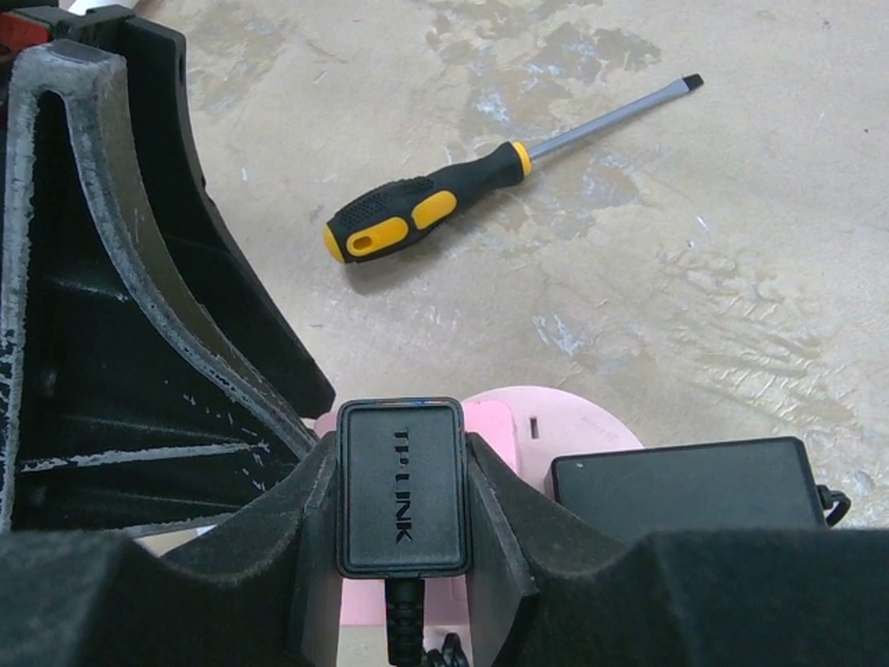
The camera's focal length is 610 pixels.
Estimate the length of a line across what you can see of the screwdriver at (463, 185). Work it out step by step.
True size: about 20.1 cm
Opposite edges: (326, 245), (702, 84)
Size in the image = sqrt((702 - 326)^2 + (245 - 84)^2) = 409 px
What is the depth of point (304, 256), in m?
0.30
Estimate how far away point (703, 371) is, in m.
0.25
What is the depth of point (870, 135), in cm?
26.9
